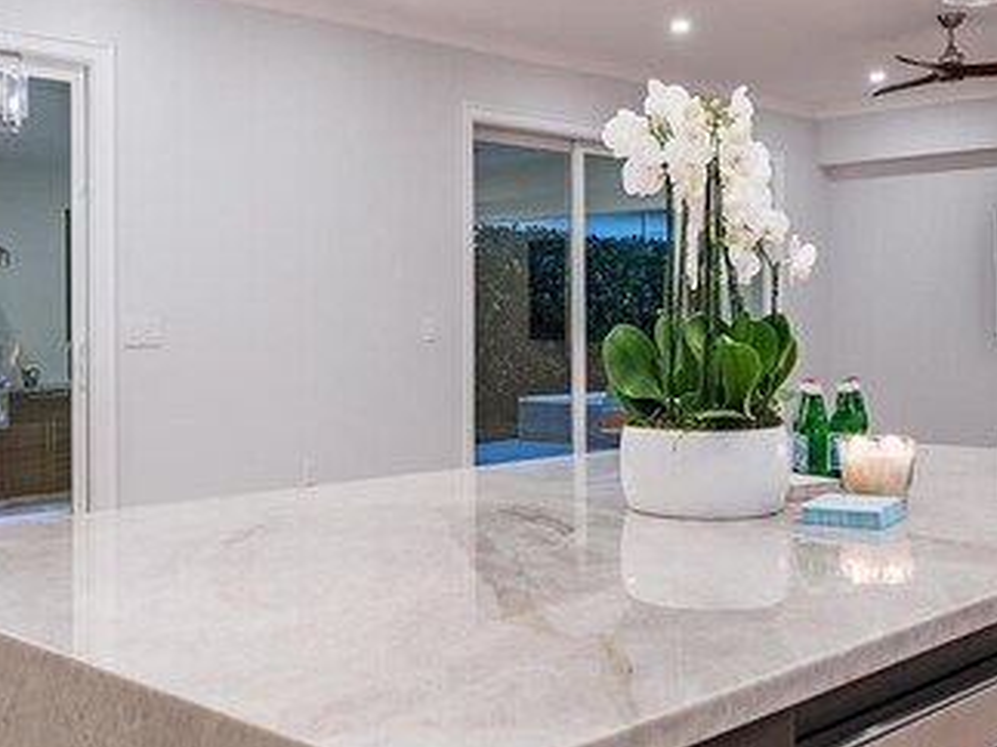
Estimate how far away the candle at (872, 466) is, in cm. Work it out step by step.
Edge pixels: (837, 462), (916, 462)
True span ≈ 12.0 cm
Span in pixels = 916 − 837 = 79 px
Focal length ≈ 1310 px
Depth = focal length × true span ÷ span in pixels = 1310 × 12.0 ÷ 79 = 199.0 cm
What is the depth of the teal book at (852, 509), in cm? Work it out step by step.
Edge pixels: (799, 508), (905, 515)
True span ≈ 14.3 cm
Span in pixels = √((905 − 799)² + (515 − 508)²) = 106 px
Depth = focal length × true span ÷ span in pixels = 1310 × 14.3 ÷ 106 = 176.7 cm
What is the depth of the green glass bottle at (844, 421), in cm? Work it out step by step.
Edge pixels: (849, 378), (838, 475)
True span ≈ 17.1 cm
Span in pixels = √((849 − 838)² + (475 − 378)²) = 98 px
Depth = focal length × true span ÷ span in pixels = 1310 × 17.1 ÷ 98 = 228.6 cm
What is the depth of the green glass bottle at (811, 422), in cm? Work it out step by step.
Edge pixels: (811, 380), (811, 475)
True span ≈ 17.1 cm
Span in pixels = 475 − 380 = 95 px
Depth = focal length × true span ÷ span in pixels = 1310 × 17.1 ÷ 95 = 235.8 cm
